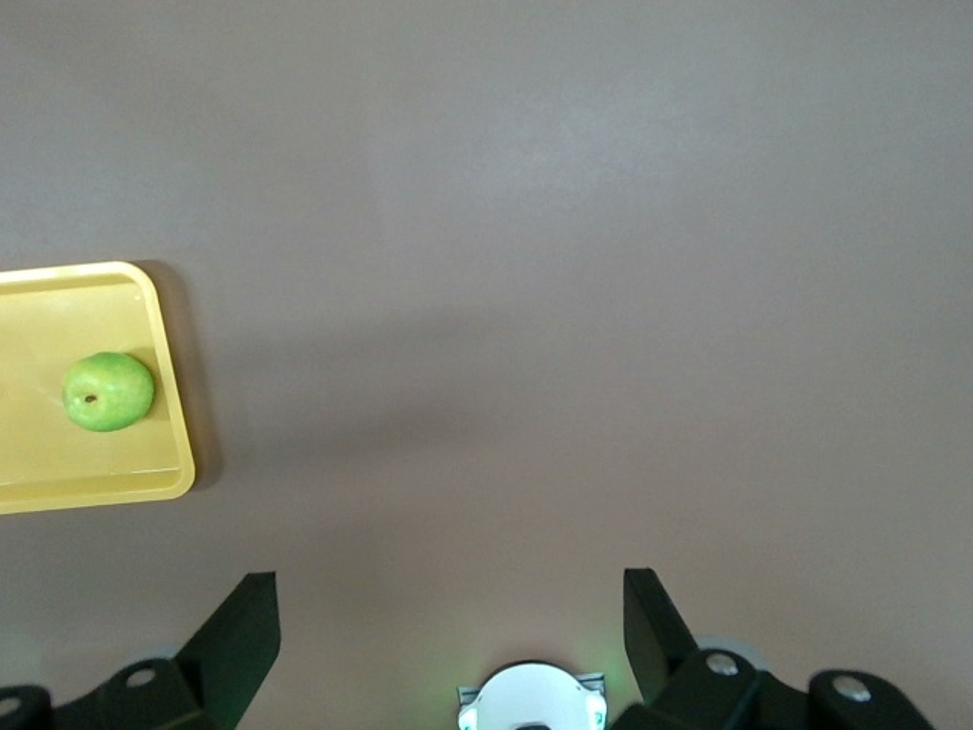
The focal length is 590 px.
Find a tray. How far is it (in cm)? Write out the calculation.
Position in the image: (63, 312)
Edge pixels: (77, 265), (98, 504)
Size in pixels = √((98 - 77)² + (504 - 265)²) = 240 px
Real size ≈ 26.5 cm
Depth = focal length · real size / size in pixels = 590 · 26.5 / 240 = 65.1 cm
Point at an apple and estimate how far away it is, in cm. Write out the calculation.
Position in the image: (110, 388)
Edge pixels: (108, 352), (108, 431)
Size in pixels = 431 - 352 = 79 px
Real size ≈ 8.0 cm
Depth = focal length · real size / size in pixels = 590 · 8.0 / 79 = 59.7 cm
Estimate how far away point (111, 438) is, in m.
0.663
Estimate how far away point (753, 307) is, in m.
0.631
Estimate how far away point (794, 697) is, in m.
0.103
